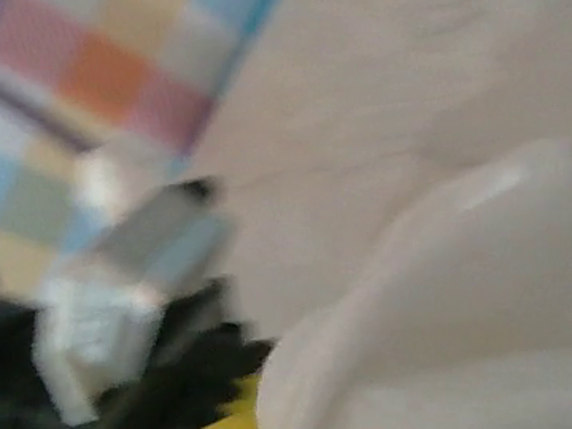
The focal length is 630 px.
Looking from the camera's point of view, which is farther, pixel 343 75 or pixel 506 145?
pixel 343 75

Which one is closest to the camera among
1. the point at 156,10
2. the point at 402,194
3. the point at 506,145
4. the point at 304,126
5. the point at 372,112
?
the point at 506,145

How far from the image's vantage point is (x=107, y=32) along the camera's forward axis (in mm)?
712

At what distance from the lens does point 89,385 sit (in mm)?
201

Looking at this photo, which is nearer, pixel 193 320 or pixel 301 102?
pixel 193 320

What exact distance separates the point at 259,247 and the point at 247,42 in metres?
0.335

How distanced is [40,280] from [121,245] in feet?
2.198

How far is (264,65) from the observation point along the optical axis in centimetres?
69.5

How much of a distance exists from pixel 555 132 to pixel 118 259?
31.4 centimetres

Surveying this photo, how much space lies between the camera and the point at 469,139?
17.23 inches

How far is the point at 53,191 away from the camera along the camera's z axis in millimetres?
744

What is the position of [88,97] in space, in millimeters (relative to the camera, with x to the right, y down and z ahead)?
(-232, -137, 725)

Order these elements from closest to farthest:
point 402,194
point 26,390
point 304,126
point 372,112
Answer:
1. point 26,390
2. point 402,194
3. point 372,112
4. point 304,126

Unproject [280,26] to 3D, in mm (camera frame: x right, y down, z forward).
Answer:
(-6, -212, 702)

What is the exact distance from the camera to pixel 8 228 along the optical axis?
731mm

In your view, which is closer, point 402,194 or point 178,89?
point 402,194

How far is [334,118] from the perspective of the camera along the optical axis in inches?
22.21

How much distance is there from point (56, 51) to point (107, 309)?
0.596m

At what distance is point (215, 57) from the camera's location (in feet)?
2.581

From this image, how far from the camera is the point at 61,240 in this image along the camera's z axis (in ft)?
2.525

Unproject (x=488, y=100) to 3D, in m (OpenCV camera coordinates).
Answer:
(0.141, -0.079, 0.437)

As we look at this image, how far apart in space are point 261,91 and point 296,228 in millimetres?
200

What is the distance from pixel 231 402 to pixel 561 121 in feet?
0.953
